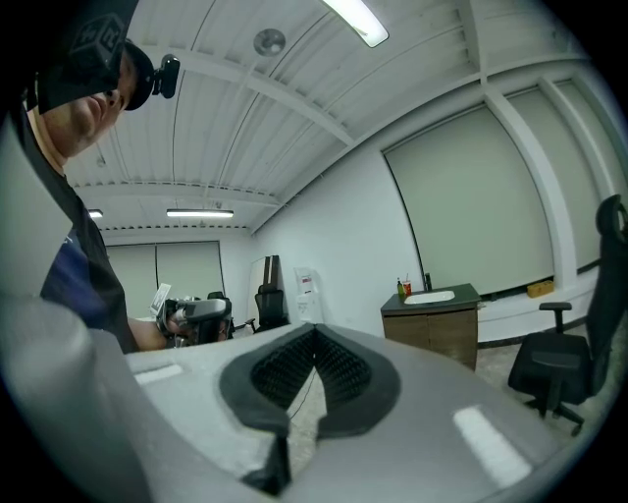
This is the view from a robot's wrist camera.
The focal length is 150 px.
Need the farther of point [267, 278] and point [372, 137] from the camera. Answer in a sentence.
My answer is point [267, 278].
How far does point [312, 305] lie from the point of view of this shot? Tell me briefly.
Depth: 2.27 m.
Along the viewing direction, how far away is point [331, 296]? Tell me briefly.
Around 2.25 m.
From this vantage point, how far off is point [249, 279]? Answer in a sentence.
It's roughly 3.92 m from the lens.
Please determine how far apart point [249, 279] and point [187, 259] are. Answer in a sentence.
My estimate is 1.72 m.
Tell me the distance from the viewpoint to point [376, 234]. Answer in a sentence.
Its depth is about 1.69 m.
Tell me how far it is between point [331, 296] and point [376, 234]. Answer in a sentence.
It's about 1.17 m.
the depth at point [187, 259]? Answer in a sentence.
The depth is 3.02 m.
